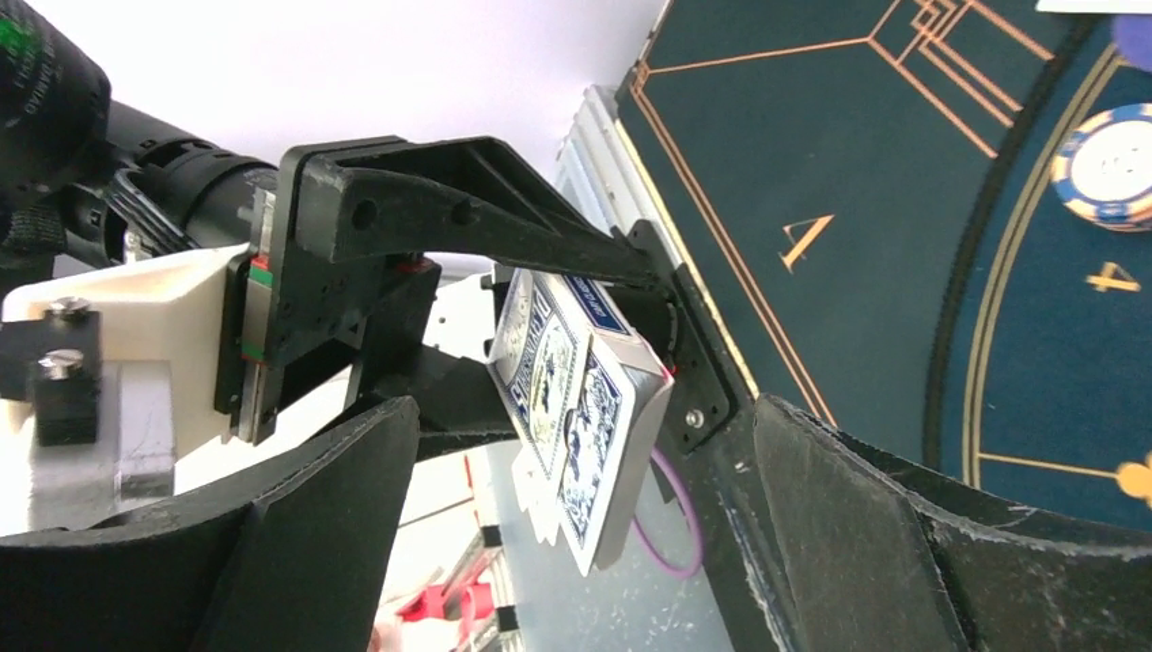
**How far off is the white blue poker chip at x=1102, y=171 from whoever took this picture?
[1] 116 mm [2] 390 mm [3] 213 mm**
3

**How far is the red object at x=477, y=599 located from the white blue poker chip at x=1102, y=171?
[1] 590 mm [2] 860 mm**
2

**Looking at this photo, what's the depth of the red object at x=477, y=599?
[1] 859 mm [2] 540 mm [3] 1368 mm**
1

